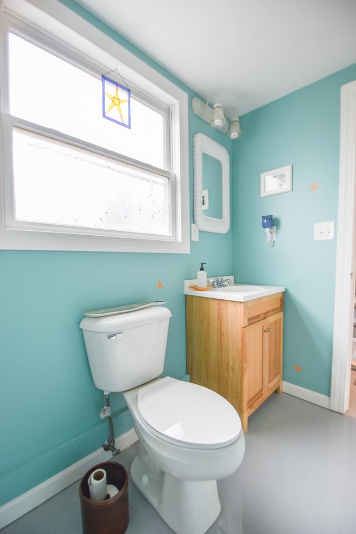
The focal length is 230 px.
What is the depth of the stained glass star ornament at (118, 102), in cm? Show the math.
Endpoints: (102, 75), (130, 128)
Physical size ~ 35.1 cm
Apparent size = sqrt((130 - 102)**2 + (128 - 75)**2) = 60 px
Depth = focal length * physical size / apparent size = 230 * 35.1 / 60 = 134.6 cm
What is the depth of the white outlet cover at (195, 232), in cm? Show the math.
Endpoints: (195, 224), (194, 241)
Physical size ~ 13.5 cm
Apparent size = sqrt((195 - 194)**2 + (241 - 224)**2) = 17 px
Depth = focal length * physical size / apparent size = 230 * 13.5 / 17 = 182.6 cm
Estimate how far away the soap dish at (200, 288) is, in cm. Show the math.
Endpoints: (189, 287), (211, 288)
Physical size ~ 16.3 cm
Apparent size = sqrt((211 - 189)**2 + (288 - 287)**2) = 22 px
Depth = focal length * physical size / apparent size = 230 * 16.3 / 22 = 170.4 cm
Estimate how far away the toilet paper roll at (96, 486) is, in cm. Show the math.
Endpoints: (97, 468), (98, 501)
Physical size ~ 12.1 cm
Apparent size = sqrt((98 - 97)**2 + (501 - 468)**2) = 33 px
Depth = focal length * physical size / apparent size = 230 * 12.1 / 33 = 84.3 cm
